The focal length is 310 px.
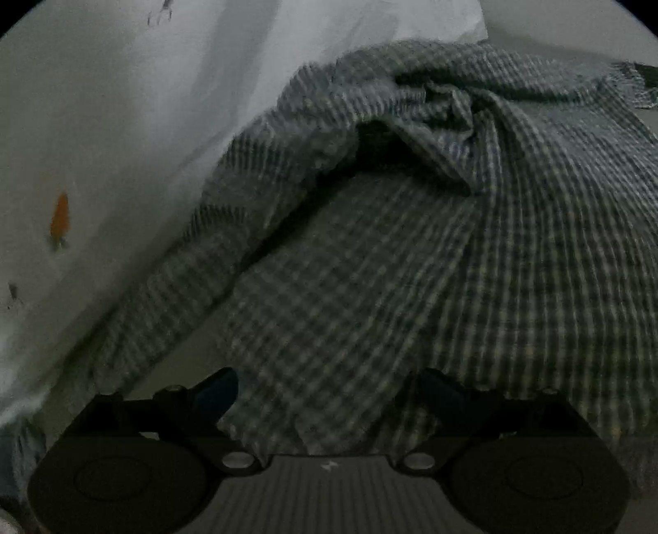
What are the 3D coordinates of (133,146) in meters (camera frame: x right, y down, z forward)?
(-0.237, -0.179, 0.285)

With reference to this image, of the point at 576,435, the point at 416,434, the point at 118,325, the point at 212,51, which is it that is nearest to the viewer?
the point at 576,435

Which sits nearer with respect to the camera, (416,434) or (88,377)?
(416,434)

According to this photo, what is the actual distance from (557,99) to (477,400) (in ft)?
1.497

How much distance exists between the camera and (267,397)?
0.204 m

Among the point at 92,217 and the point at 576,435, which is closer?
the point at 576,435

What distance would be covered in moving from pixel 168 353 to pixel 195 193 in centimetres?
21.6

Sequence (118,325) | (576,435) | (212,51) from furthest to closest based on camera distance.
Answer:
1. (118,325)
2. (212,51)
3. (576,435)

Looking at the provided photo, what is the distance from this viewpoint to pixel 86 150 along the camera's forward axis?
0.250 meters

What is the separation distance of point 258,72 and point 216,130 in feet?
0.340

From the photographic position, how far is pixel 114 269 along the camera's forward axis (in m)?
0.345

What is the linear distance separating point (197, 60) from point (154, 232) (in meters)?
0.236

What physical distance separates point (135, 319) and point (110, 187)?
177 millimetres

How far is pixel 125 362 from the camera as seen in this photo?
0.310 meters

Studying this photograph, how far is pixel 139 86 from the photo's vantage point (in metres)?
0.252

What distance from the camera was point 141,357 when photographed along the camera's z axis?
0.301 meters

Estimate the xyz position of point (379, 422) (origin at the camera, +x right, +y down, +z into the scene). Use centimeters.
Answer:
(2.8, 7.2, 16.1)

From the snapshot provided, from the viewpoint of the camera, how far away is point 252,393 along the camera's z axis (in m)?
0.210

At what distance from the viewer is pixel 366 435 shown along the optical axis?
159 millimetres

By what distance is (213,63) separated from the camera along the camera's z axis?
289 millimetres

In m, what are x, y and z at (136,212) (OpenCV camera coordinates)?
(-0.246, -0.105, 0.329)

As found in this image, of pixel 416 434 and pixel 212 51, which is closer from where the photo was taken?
pixel 416 434

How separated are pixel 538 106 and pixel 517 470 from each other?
1.460ft
